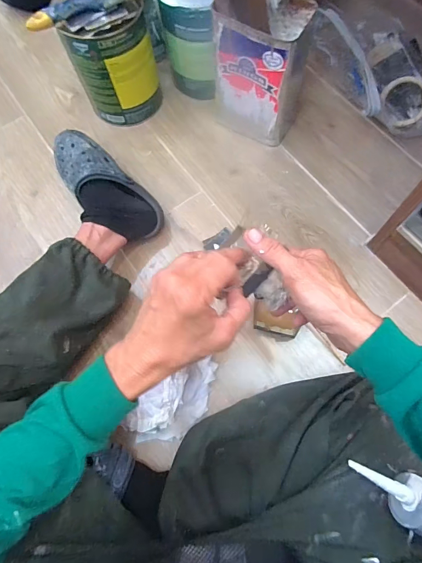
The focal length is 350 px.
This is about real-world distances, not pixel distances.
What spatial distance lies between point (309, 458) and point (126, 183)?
0.520m

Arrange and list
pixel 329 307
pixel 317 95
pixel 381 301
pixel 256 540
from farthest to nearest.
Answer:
pixel 317 95 → pixel 381 301 → pixel 256 540 → pixel 329 307

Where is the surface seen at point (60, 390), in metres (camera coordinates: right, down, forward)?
(-0.124, 0.089, 0.302)

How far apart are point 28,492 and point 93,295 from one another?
1.001 ft

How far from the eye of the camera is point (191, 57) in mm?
697

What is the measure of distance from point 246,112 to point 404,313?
48.2 centimetres

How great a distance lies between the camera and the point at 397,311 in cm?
60.0

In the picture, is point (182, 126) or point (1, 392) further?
point (182, 126)

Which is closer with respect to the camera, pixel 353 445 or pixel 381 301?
pixel 353 445

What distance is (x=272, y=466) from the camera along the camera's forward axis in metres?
0.474

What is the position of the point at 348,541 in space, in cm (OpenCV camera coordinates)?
(15.8, 29.3, 39.9)

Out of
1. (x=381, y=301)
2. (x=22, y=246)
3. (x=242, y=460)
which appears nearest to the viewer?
(x=242, y=460)

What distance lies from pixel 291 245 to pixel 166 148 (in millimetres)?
349

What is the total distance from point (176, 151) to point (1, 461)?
0.627 metres

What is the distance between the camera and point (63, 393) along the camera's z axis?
29.7 centimetres

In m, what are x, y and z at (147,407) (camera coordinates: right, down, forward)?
(-0.095, 0.192, 0.553)

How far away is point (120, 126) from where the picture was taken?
776 millimetres

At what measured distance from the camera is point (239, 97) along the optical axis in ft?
2.146

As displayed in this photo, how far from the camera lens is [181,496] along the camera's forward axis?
47.6 cm

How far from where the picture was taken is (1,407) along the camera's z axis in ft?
1.424

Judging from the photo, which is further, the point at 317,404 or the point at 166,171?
the point at 166,171

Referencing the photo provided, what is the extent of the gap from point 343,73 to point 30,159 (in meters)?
0.708

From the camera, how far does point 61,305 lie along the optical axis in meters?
0.517
